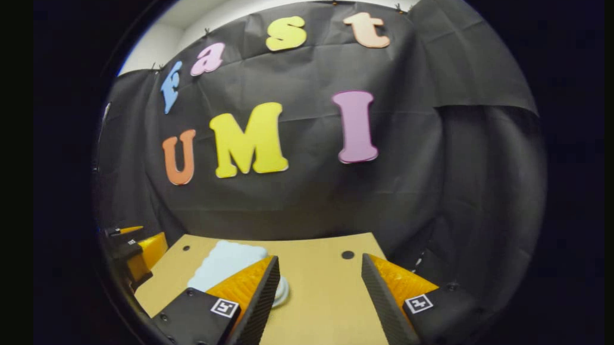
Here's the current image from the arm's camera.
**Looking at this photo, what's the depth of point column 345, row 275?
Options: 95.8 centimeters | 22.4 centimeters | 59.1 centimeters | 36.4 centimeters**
59.1 centimeters

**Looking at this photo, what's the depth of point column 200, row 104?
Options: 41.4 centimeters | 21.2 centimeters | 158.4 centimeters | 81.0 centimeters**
81.0 centimeters

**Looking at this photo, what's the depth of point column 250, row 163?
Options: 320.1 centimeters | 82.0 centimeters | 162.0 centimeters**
82.0 centimeters

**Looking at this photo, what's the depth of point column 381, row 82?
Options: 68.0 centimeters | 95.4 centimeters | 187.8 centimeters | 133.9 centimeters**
68.0 centimeters

